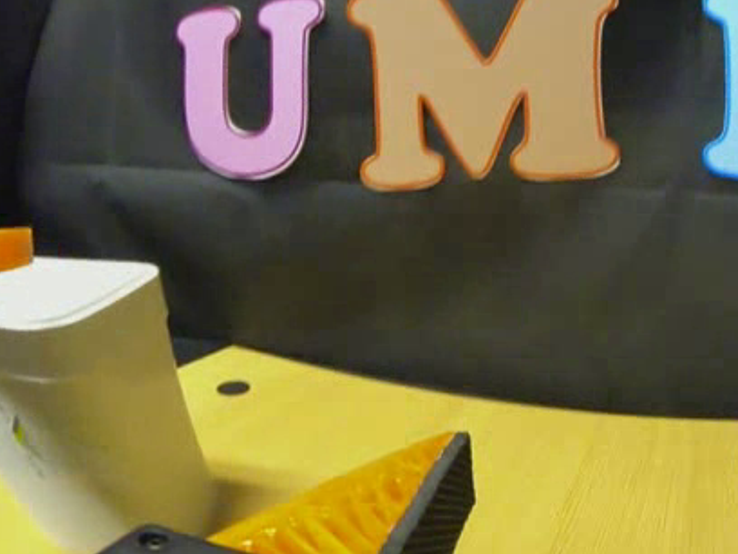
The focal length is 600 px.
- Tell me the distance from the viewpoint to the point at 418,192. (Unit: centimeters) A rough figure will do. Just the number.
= 80
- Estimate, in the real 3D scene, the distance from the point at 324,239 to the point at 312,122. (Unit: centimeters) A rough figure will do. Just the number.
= 19
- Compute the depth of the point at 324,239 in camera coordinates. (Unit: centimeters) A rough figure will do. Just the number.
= 88
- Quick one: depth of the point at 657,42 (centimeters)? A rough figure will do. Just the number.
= 60
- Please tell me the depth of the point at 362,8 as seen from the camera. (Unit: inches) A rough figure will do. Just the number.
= 30
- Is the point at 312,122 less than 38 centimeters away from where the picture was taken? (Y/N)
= N.
